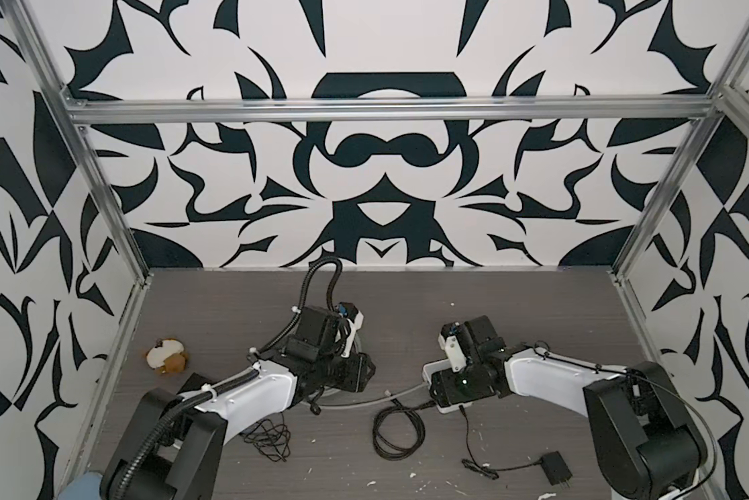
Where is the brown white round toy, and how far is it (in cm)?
(168, 356), 104.2 cm
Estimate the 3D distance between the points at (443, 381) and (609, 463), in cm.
38.9
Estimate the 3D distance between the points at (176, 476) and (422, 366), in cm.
63.0
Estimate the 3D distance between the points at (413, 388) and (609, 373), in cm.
46.9
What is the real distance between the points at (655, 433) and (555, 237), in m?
0.77
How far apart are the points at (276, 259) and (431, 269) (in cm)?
39.2
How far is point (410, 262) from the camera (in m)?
1.28
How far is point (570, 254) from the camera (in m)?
1.27
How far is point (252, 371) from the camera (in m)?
0.63
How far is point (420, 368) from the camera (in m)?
1.03
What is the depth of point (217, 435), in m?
0.50
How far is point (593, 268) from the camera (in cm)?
128.1
